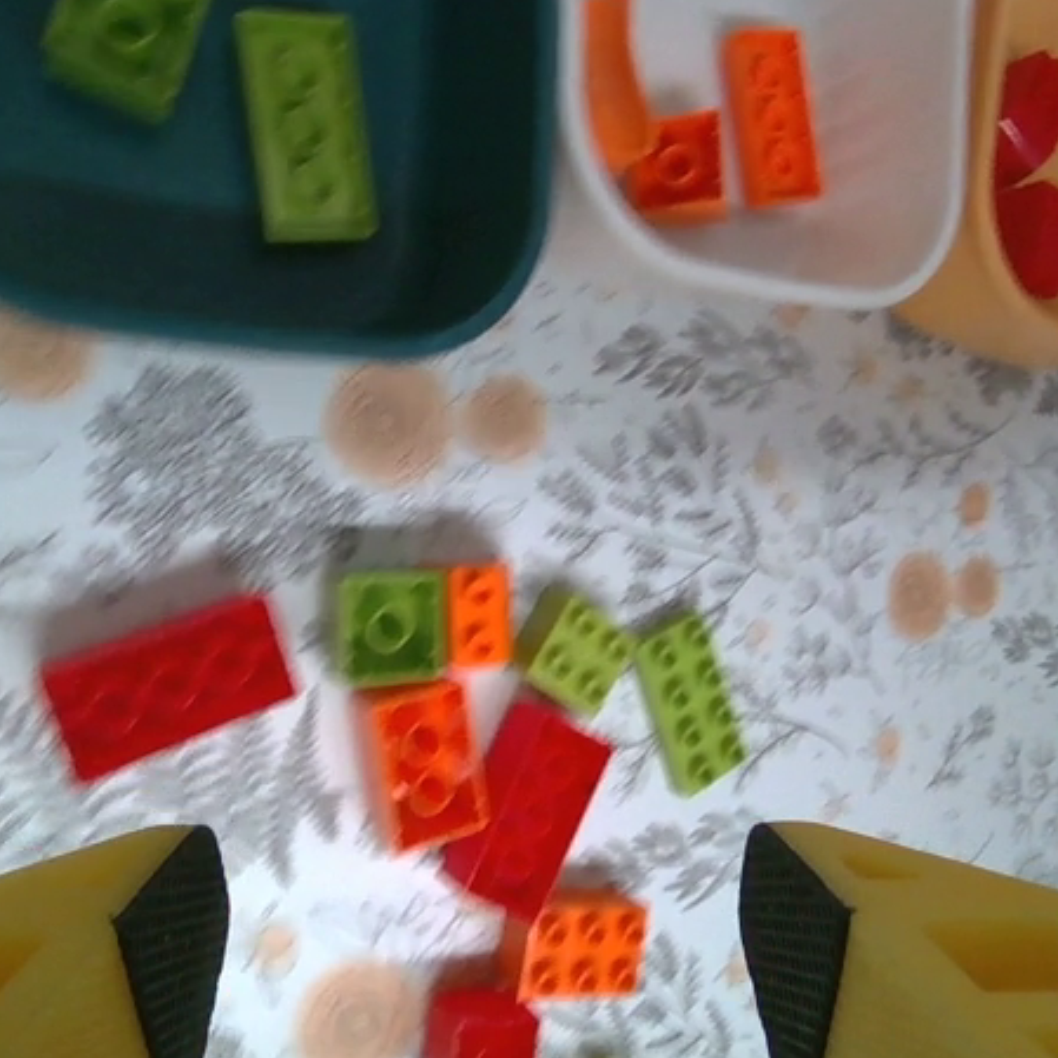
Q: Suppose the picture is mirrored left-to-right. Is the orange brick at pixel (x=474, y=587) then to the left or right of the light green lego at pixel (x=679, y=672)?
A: right
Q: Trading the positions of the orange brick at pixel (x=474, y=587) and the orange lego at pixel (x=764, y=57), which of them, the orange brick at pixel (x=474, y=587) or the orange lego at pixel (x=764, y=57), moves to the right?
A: the orange brick
